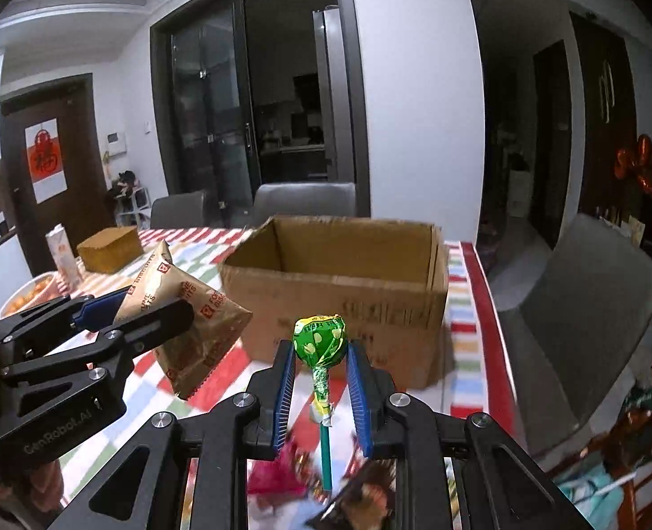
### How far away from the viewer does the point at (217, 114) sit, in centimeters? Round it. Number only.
157

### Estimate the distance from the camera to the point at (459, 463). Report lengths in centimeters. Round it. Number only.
6

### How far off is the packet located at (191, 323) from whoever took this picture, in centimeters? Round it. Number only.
13

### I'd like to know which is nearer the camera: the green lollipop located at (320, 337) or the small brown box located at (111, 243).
green lollipop

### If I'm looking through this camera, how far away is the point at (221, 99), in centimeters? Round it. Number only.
150

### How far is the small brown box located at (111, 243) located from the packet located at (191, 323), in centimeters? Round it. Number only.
74

